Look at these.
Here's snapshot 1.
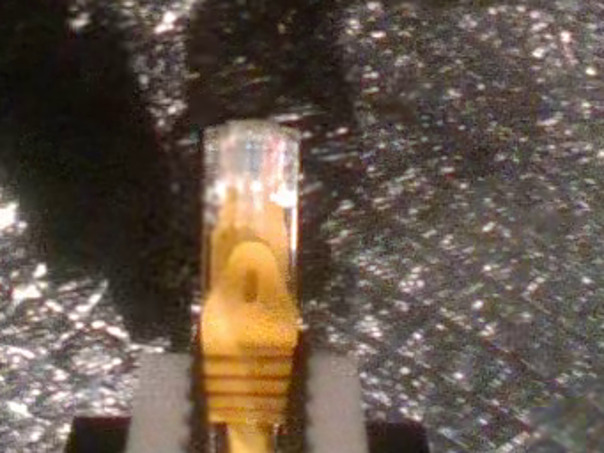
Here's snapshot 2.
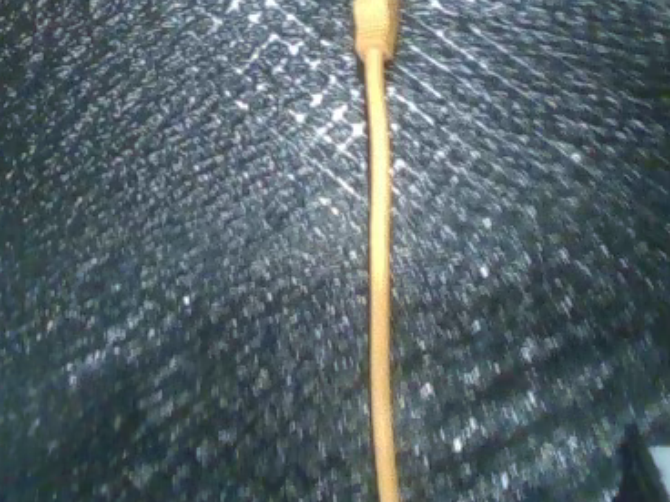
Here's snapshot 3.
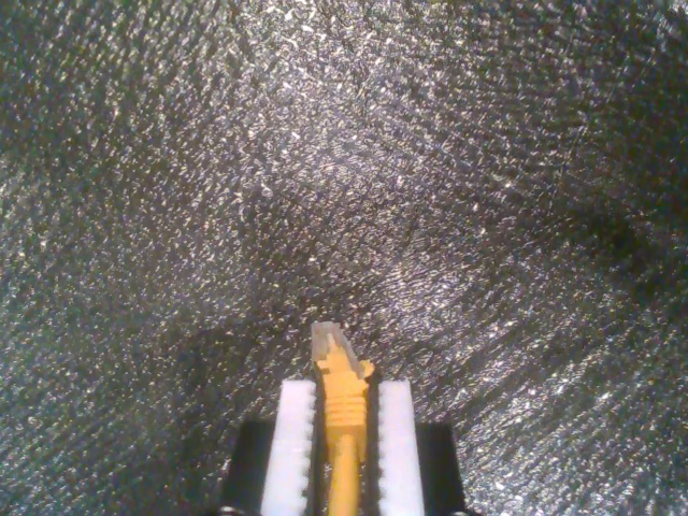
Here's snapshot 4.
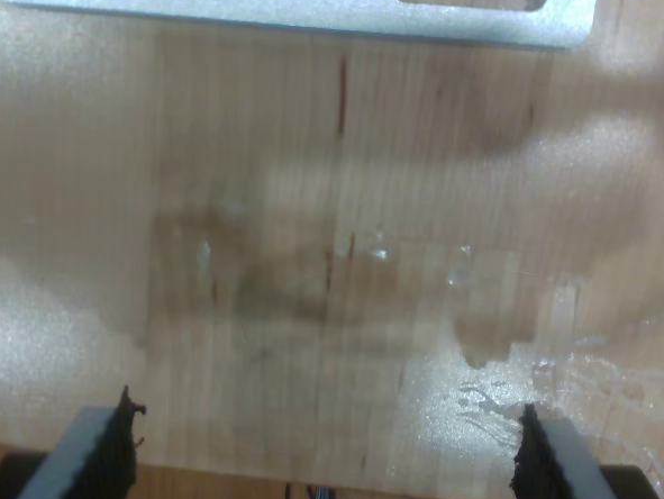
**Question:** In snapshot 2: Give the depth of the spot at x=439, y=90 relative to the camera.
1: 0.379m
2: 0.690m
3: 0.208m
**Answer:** 1

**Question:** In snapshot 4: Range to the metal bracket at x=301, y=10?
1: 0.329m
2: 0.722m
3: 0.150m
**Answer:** 3

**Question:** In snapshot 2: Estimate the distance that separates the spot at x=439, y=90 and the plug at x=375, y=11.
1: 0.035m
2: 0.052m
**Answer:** 1

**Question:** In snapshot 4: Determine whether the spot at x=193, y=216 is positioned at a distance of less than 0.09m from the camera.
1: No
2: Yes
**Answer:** 1

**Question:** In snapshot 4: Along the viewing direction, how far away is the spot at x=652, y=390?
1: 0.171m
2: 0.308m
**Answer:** 1

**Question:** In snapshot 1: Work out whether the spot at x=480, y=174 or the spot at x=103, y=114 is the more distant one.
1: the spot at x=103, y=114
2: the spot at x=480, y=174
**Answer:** 2

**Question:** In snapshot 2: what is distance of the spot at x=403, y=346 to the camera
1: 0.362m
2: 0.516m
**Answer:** 1

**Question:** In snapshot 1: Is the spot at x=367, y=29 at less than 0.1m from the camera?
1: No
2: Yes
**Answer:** 1

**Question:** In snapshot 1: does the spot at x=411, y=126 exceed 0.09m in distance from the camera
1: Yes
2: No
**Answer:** 1

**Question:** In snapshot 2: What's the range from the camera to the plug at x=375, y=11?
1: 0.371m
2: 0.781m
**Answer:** 1

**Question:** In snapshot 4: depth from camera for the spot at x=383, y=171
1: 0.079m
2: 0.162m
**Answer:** 2

